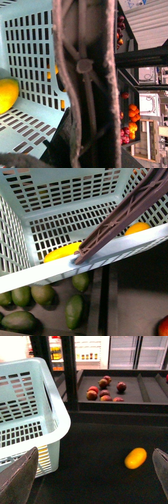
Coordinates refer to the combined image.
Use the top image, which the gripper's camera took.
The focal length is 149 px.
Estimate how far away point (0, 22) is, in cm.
31.0
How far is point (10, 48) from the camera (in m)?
0.318
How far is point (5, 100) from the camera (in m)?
0.301
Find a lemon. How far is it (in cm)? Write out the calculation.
Location: (0, 96)
Endpoints: (0, 79), (0, 114)
Apparent span = 114 − 79 = 35 px
Real span ≈ 7.1 cm
Distance = focal length × real span / apparent span = 149 × 7.1 / 35 = 30.2 cm
